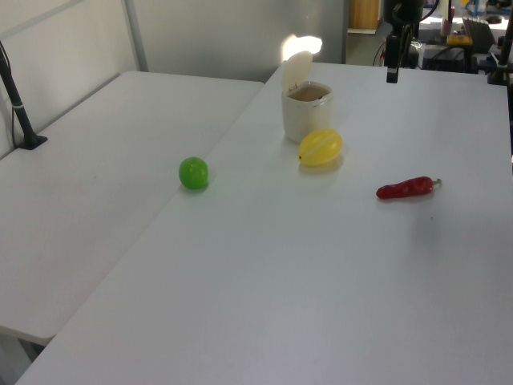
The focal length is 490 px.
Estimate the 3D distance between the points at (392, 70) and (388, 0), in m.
0.14
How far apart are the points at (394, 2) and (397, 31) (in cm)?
5.5
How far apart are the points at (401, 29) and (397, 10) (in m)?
0.04
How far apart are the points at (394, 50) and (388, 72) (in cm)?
5.7
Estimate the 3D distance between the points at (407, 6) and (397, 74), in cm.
13.2
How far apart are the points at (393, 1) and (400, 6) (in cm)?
1.7
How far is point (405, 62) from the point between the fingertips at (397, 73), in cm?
4.4
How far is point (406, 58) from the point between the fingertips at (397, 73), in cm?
4.7
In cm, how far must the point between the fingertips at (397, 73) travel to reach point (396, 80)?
5.0
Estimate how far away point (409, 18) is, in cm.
92.5
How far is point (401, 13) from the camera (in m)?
0.92
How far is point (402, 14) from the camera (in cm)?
92.3
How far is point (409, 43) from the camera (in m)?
1.02
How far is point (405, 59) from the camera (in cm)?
105.4
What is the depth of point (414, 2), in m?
0.91
